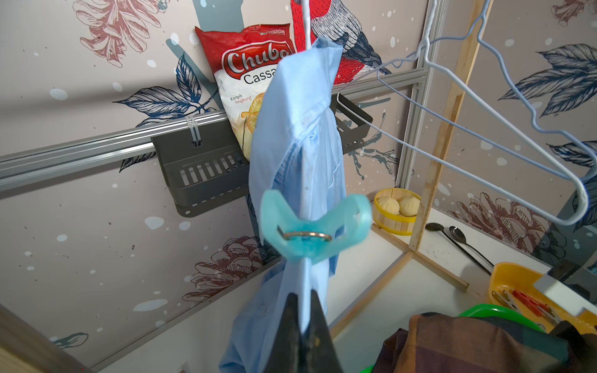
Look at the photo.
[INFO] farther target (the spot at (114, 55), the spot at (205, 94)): the spot at (205, 94)
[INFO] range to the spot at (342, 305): 0.51m
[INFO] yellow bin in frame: yes
